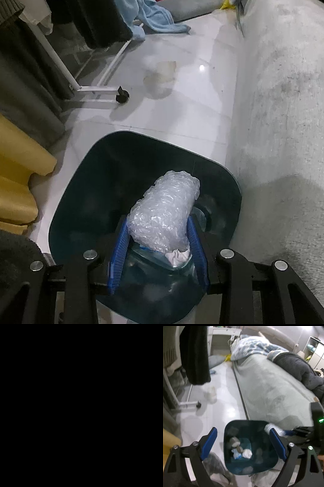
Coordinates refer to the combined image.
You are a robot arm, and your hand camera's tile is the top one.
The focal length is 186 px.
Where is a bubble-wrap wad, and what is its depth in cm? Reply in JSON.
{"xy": [167, 208], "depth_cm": 11.4}
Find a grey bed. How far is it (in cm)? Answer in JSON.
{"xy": [309, 118], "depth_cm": 9.1}
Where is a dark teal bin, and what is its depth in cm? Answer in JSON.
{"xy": [86, 196], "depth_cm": 28.4}
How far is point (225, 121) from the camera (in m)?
0.557
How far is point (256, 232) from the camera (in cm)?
11.9
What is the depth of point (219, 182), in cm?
22.8
